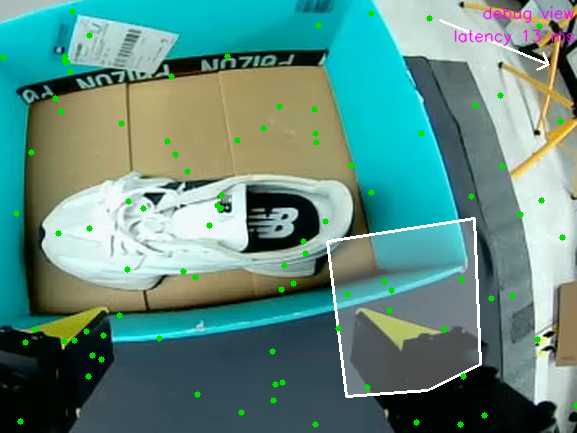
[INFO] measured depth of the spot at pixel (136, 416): 11.5 inches
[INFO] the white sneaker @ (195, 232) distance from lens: 9.7 inches
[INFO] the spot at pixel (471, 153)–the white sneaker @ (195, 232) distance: 16.5 inches
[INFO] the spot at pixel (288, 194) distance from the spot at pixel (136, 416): 11.3 inches
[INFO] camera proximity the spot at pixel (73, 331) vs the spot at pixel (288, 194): the spot at pixel (73, 331)
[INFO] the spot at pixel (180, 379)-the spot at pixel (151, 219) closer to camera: the spot at pixel (151, 219)
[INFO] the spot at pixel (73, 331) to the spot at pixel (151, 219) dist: 7.1 inches
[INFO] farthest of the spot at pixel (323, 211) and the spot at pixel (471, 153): the spot at pixel (471, 153)
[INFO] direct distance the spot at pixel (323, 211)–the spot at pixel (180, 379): 8.8 inches
